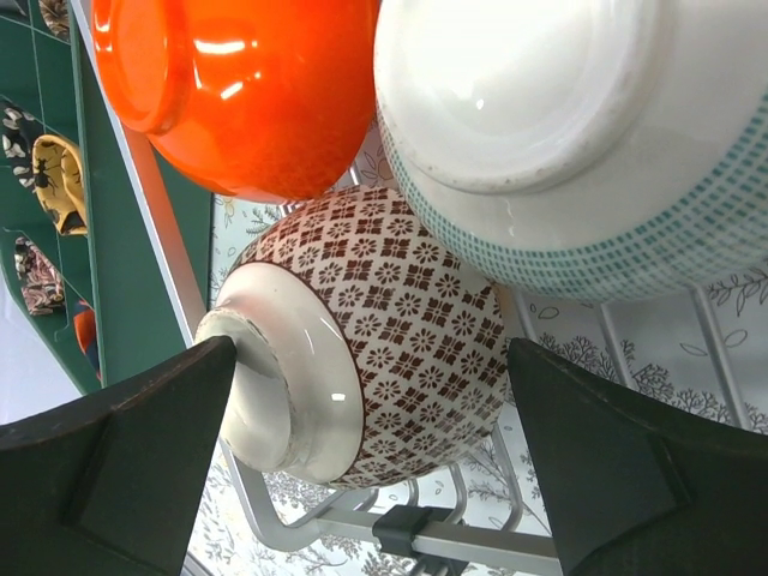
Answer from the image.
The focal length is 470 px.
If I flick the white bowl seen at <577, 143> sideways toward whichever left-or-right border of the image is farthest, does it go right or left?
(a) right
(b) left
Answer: b
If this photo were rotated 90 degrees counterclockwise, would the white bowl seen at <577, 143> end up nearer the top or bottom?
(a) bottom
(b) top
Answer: b
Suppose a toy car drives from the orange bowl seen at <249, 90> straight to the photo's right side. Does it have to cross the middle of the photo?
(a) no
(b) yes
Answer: b
